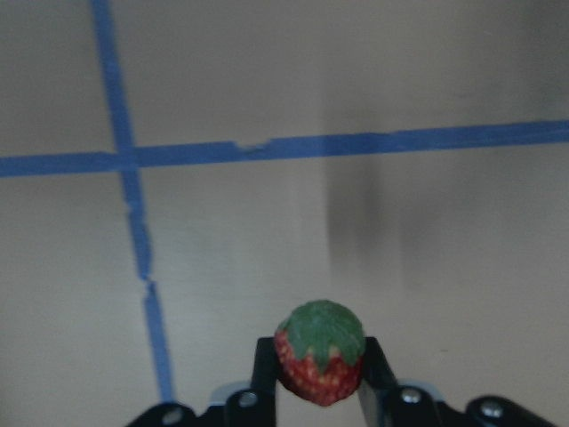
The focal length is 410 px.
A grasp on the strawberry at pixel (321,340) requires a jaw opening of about 1 inch.
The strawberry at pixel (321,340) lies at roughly 5 inches from the camera.
